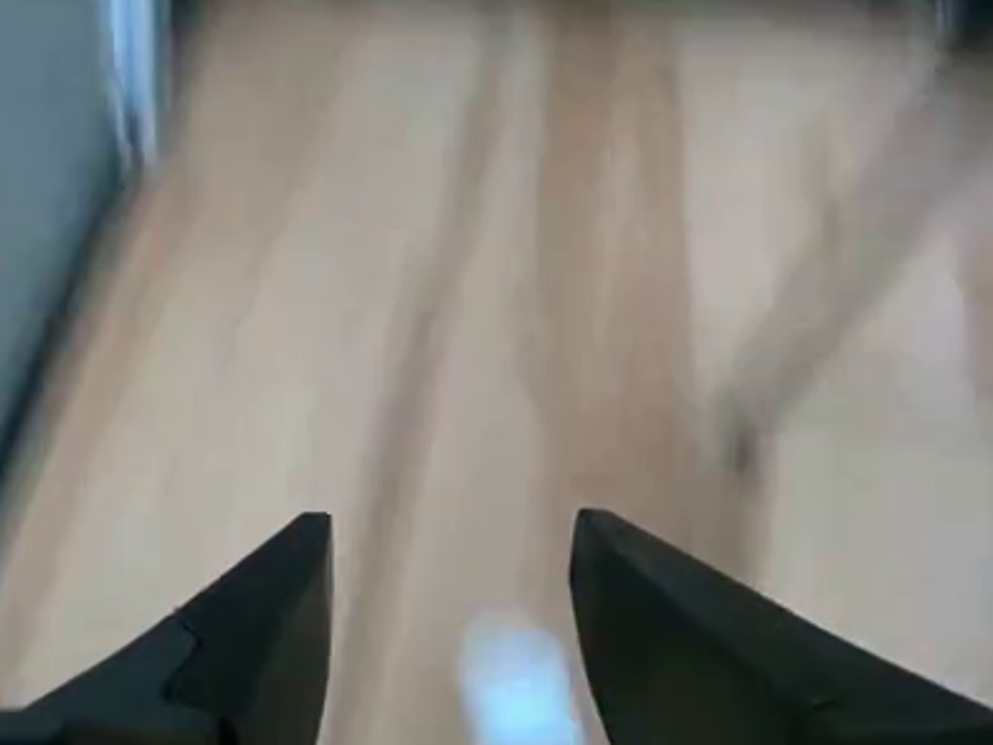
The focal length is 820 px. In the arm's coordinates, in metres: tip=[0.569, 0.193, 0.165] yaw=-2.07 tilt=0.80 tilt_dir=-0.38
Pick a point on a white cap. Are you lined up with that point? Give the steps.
White cap: at (518, 693)
Where the gripper would land if it went straight down: (476, 684)
Gap right in the image ≈ 0.012 m
Gap up in the image ≈ -0.003 m
Image right, in the arm's axes = (cos(yaw), sin(yaw)) = (cos(-2.07), sin(-2.07)) = (-0.479, -0.878)
Image up, in the arm's axes = (-sin(yaw), cos(yaw)) = (0.878, -0.479)
Move = gap right × image right + gap up × image up = 0.012 × (-0.479, -0.878) + (-0.003) × (0.878, -0.479) = (-0.008, -0.009) m
New position = tip + move = (0.569, 0.193) + (-0.008, -0.009) = (0.561, 0.184) m
Length of the move = √((-0.008)² + (-0.009)²) = 0.012 m
Lined up (within 0.02 m)? 0.012 < 0.02, so yes
